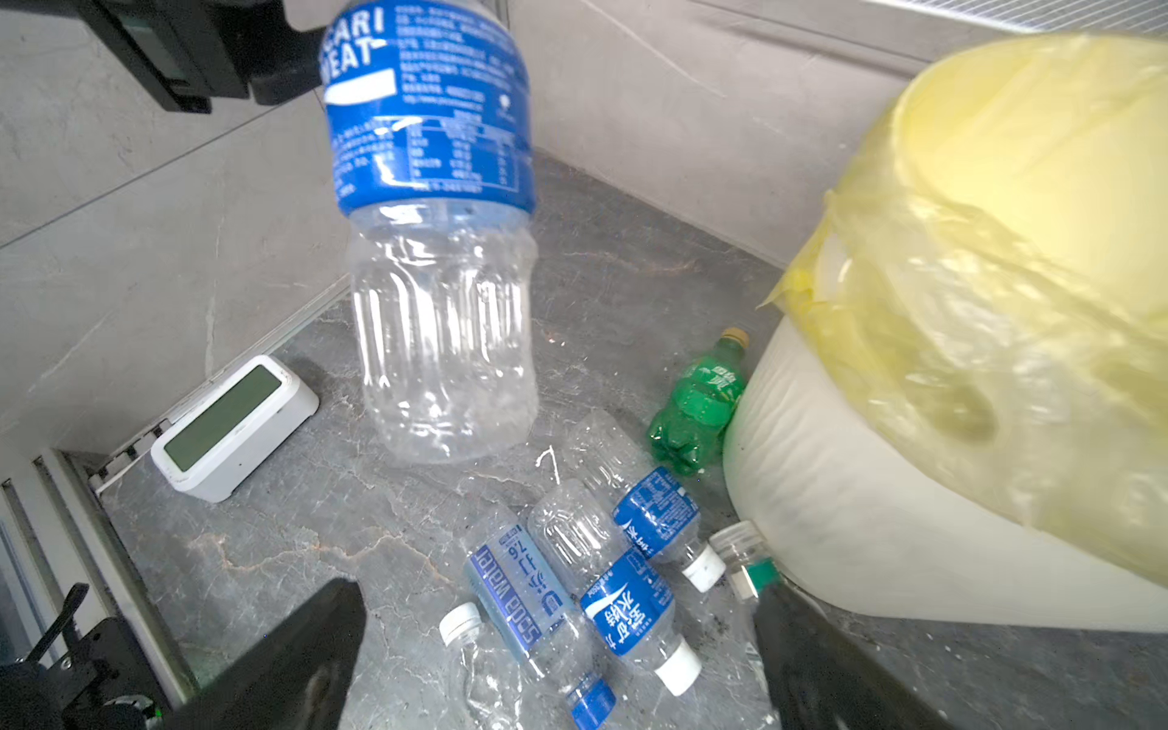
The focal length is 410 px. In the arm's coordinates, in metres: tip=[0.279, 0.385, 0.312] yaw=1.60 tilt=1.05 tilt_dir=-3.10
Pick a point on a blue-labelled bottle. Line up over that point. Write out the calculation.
Blue-labelled bottle: at (423, 74)
Where the gripper would land: (564, 637)
Gap right in the picture ≈ -0.032 m
Gap up in the picture ≈ 0.109 m
Picture right, in the arm's axes = (cos(yaw), sin(yaw)) = (cos(1.60), sin(1.60)) = (-0.029, 1.000)
Picture up, in the arm's axes = (-sin(yaw), cos(yaw)) = (-1.000, -0.029)
Move = gap right * picture right + gap up * picture up = -0.032 * (-0.029, 1.000) + 0.109 * (-1.000, -0.029) = (-0.108, -0.035) m
Goal = tip + move = (0.279, 0.385) + (-0.108, -0.035) = (0.171, 0.350) m
Distance to move = sqrt((-0.108)^2 + (-0.035)^2) = 0.114 m
Lined up before the move (within 0.02 m)? 0.114 >= 0.02, so no
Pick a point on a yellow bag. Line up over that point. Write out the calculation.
Yellow bag: at (971, 292)
Where the gripper would land: (564, 637)
Gap right in the picture ≈ 0.137 m
Gap up in the picture ≈ 0.081 m
Picture right, in the arm's axes = (cos(yaw), sin(yaw)) = (cos(1.60), sin(1.60)) = (-0.029, 1.000)
Picture up, in the arm's axes = (-sin(yaw), cos(yaw)) = (-1.000, -0.029)
Move = gap right * picture right + gap up * picture up = 0.137 * (-0.029, 1.000) + 0.081 * (-1.000, -0.029) = (-0.085, 0.135) m
Goal = tip + move = (0.279, 0.385) + (-0.085, 0.135) = (0.194, 0.520) m
Distance to move = sqrt((-0.085)^2 + 0.135^2) = 0.160 m
Lined up before the move (within 0.02 m)? 0.160 >= 0.02, so no
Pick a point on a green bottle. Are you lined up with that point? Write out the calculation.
Green bottle: at (687, 429)
Where the gripper would land: (564, 637)
Gap right in the picture ≈ 0.115 m
Gap up in the picture ≈ 0.150 m
Picture right, in the arm's axes = (cos(yaw), sin(yaw)) = (cos(1.60), sin(1.60)) = (-0.029, 1.000)
Picture up, in the arm's axes = (-sin(yaw), cos(yaw)) = (-1.000, -0.029)
Move = gap right * picture right + gap up * picture up = 0.115 * (-0.029, 1.000) + 0.150 * (-1.000, -0.029) = (-0.153, 0.111) m
Goal = tip + move = (0.279, 0.385) + (-0.153, 0.111) = (0.126, 0.496) m
Distance to move = sqrt((-0.153)^2 + 0.111^2) = 0.189 m
Lined up (within 0.02 m)? 0.189 >= 0.02, so no
